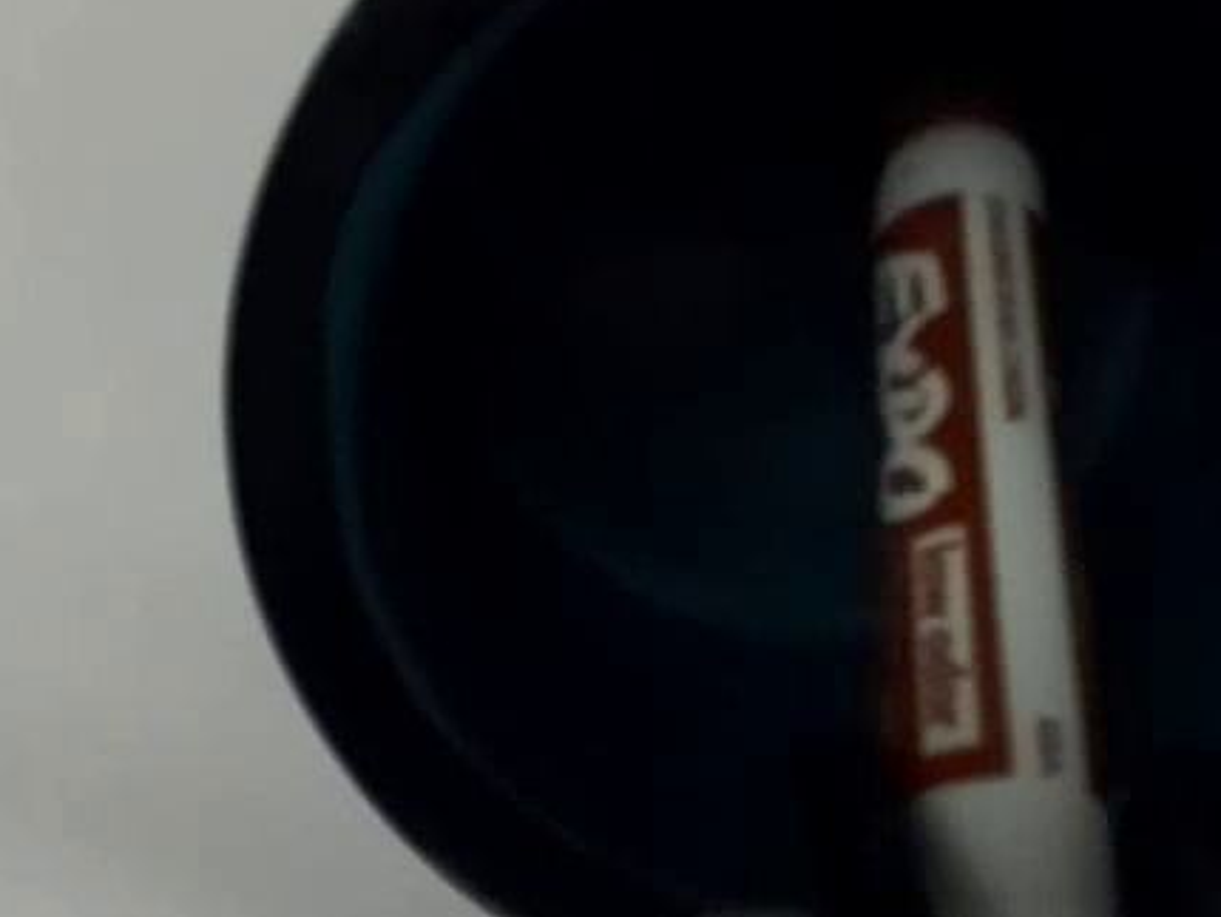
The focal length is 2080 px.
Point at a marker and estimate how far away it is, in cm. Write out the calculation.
Position in the image: (983, 526)
Endpoints: (885, 607), (1074, 585)
Apparent size = √((1074 − 885)² + (607 − 585)²) = 190 px
True size ≈ 1.5 cm
Depth = focal length × true size ÷ apparent size = 2080 × 1.5 ÷ 190 = 16.4 cm
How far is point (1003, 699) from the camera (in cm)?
16.5
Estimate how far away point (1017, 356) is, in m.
0.182
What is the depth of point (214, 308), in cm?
24.6
